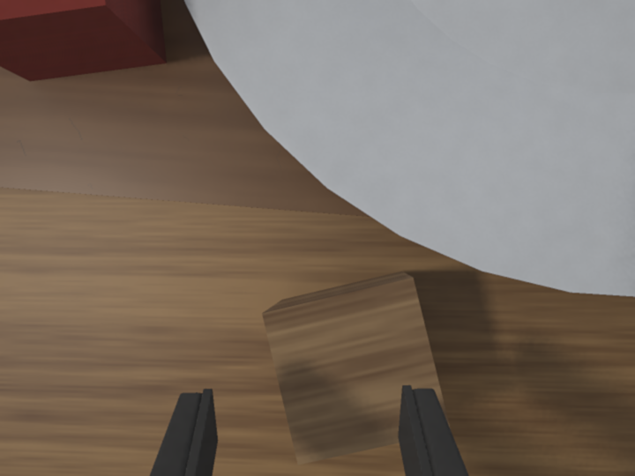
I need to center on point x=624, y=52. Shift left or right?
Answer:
right
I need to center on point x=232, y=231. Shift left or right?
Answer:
left
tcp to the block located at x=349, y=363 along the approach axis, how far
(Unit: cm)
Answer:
about 1.9 cm
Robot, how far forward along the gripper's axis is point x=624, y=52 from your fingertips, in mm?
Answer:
about 76 mm
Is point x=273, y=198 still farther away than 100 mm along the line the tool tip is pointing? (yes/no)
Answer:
no
